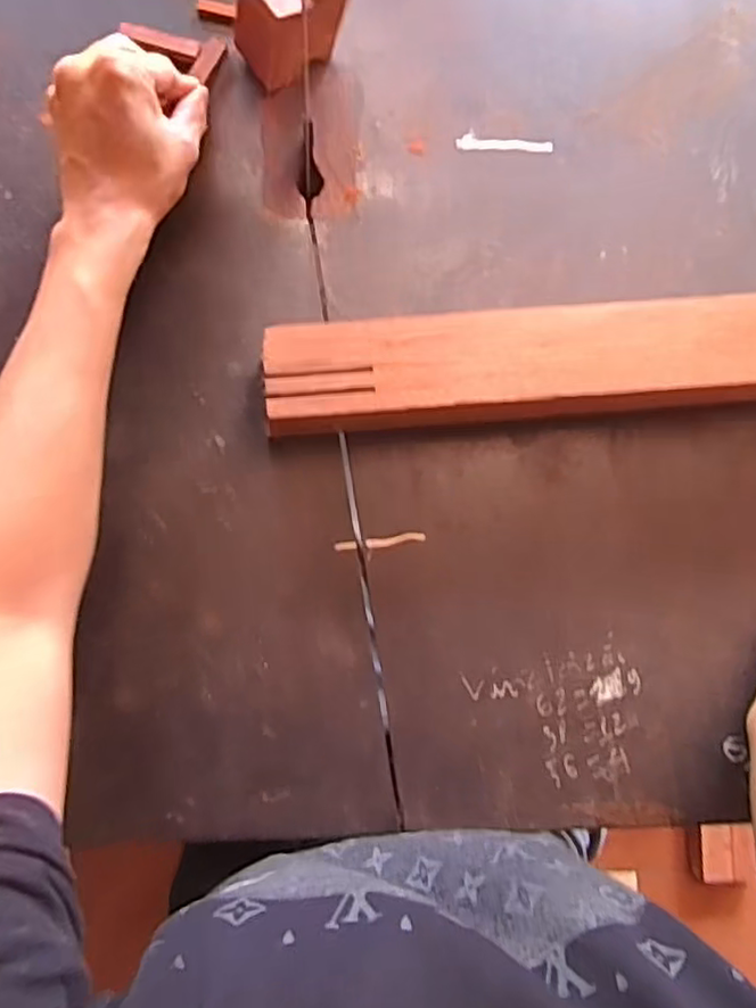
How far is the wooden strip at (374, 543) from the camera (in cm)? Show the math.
Endpoints: (333, 549), (426, 536)
Physical size ≈ 6.1 cm
Size in the image = √((426 - 333)² + (549 - 536)²) = 94 px
Focal length ≈ 710 px
Depth = focal length · physical size / size in the image = 710 · 6.1 / 94 = 46.1 cm
